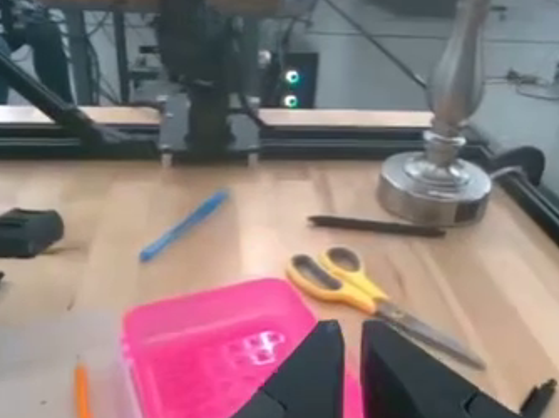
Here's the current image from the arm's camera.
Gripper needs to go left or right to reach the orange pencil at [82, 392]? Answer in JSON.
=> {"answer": "left"}
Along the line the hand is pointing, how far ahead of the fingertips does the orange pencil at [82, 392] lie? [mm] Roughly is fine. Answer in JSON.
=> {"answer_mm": 210}
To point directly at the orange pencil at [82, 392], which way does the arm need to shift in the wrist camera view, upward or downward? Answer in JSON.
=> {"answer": "down"}
